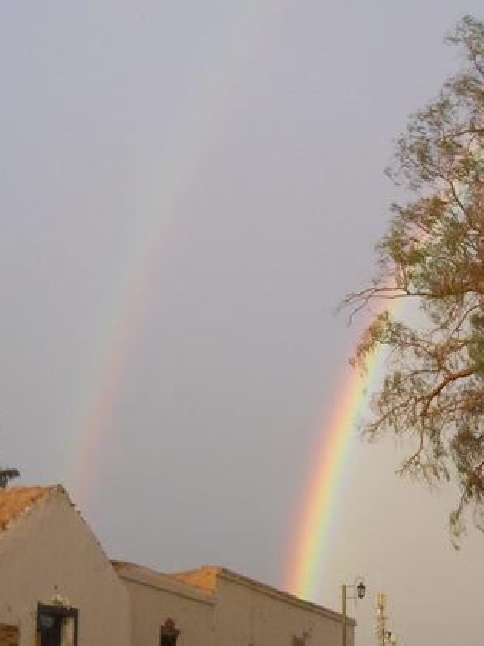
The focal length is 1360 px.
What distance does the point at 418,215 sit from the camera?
27413 millimetres

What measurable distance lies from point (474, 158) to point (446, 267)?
249 centimetres

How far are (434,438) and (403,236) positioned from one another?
411 cm

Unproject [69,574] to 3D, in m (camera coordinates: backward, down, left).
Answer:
(-24.13, 4.49, 3.07)

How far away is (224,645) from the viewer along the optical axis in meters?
32.8

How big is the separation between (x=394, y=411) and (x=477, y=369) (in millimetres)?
5022

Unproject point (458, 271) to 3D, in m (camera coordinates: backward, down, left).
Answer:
(-26.43, -1.01, -4.24)

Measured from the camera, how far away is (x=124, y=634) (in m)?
26.2

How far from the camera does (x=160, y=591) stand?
29.0m

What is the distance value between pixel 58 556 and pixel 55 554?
5.3 inches

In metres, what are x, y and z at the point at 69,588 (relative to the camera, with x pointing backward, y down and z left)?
(-24.09, 4.73, 3.06)

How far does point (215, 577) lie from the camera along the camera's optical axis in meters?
32.3

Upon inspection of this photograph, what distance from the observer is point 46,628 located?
23.4m

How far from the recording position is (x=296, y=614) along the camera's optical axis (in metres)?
39.2

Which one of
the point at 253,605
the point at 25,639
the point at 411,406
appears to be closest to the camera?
the point at 25,639

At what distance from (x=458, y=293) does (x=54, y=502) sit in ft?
28.8

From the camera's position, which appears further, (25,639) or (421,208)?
(421,208)

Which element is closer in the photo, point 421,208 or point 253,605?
point 421,208

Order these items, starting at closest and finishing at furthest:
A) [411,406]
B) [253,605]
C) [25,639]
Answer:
1. [25,639]
2. [411,406]
3. [253,605]

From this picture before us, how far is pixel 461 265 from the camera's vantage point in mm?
26444

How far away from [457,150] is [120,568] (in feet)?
35.8

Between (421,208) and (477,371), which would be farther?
(421,208)

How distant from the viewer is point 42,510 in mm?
23255
